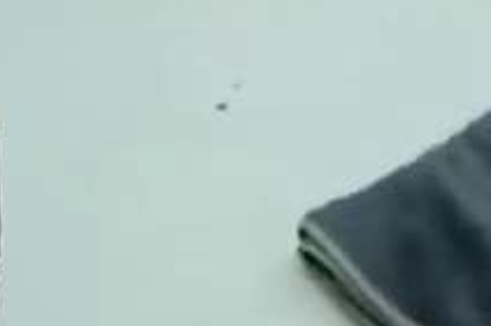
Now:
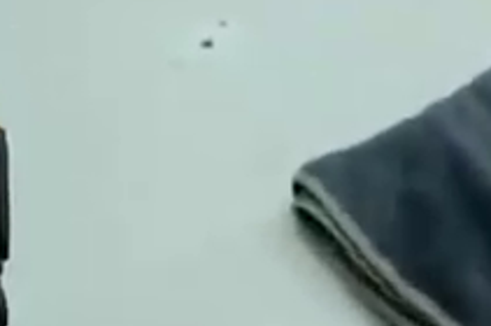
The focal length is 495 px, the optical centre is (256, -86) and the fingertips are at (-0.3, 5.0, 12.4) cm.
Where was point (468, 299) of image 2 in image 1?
[453, 323]
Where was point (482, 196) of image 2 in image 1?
[469, 233]
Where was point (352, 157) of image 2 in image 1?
[352, 203]
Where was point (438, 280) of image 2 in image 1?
[427, 309]
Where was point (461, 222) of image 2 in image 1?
[450, 257]
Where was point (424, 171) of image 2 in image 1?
[417, 213]
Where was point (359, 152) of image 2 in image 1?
[358, 198]
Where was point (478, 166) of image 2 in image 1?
[467, 206]
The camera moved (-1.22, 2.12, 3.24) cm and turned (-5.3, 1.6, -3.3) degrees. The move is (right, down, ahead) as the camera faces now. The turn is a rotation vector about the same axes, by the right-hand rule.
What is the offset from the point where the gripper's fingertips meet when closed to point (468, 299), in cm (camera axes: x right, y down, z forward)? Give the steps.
Same point in image 1: (453, 323)
Lens distortion: too large to triangulate
Estimated depth ≈ 15.1 cm
Right of the camera ≈ 9.2 cm
Down from the camera ≈ 16.7 cm
Offset = (right, down, depth) − fingertips = (9.2, 16.7, 15.1) − (-0.3, 5.0, 12.4) = (9.5, 11.7, 2.7) cm
Between the fingers? no
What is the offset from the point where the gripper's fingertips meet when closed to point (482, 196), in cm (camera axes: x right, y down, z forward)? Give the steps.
Same point in image 1: (469, 233)
Lens distortion: significant, but it mostly cancels in the depth
With the camera's turn undone = (469, 233) rotated by (5.3, -1.6, 3.3) degrees = (426, 179)
Disparity in x = 426 − 482 = -56 px
Pixels from centre = 426 − 256 = 170 px
Depth = (focal length × move right − pixels from centre × move ahead) ÷ disparity = (495 × (-1.22) − 170 × 3.24) ÷ (-56) = (-603.9 − 550.8) ÷ (-56) = -1154.7 ÷ (-56) = 20.6 cm
Right of the camera ≈ 11.7 cm
Down from the camera ≈ 14.6 cm
Offset = (right, down, depth) − fingertips = (11.7, 14.6, 20.6) − (-0.3, 5.0, 12.4) = (12.0, 9.6, 8.2) cm
Between the fingers? no
